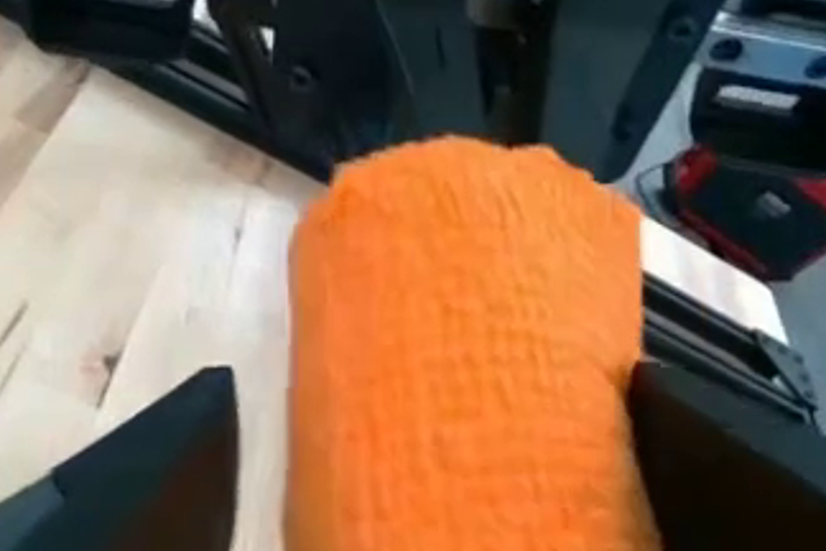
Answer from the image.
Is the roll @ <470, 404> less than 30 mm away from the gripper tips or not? Yes.
